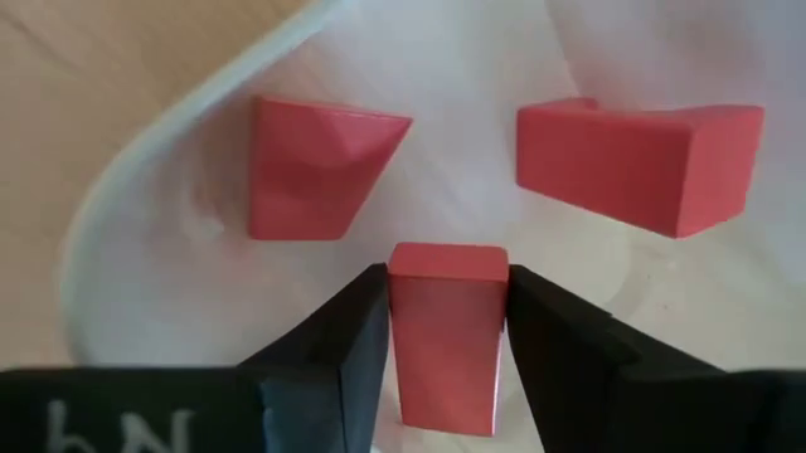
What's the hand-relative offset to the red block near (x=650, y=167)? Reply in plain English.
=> Move 4.9 centimeters to the right, 3.5 centimeters up and 0.1 centimeters forward.
